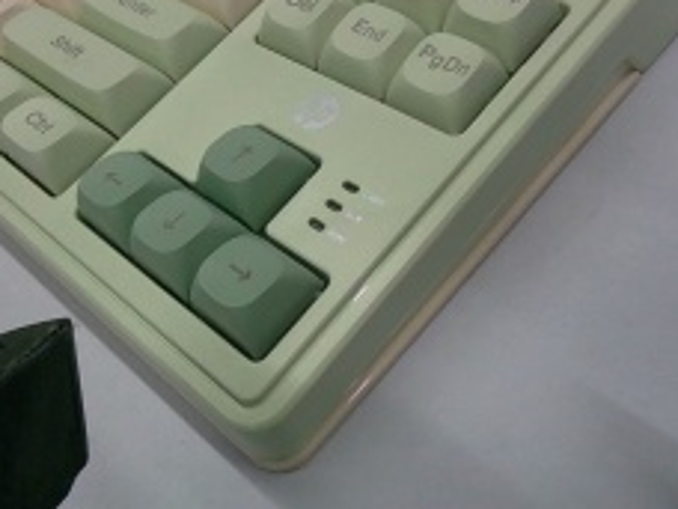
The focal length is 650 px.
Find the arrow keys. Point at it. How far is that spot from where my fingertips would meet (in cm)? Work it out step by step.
Where the fingertips would meet: pixel (386, 332), depth: about 11.2 cm
Arrow keys: pixel (197, 218), depth: about 12.1 cm
Ahead = object depth - fingertip depth = 12.1 - 11.2 = 0.9 cm
Right of the fingertips: about -3.4 cm
Down from the fingertips: about -2.1 cm
Distance = sqrt(ahead^2 + right^2 + down^2) = sqrt(0.9^2 + (-3.4)^2 + (-2.1)^2) = 4.1 cm
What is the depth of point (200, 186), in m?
0.132
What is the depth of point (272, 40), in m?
0.144
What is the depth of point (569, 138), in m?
0.141
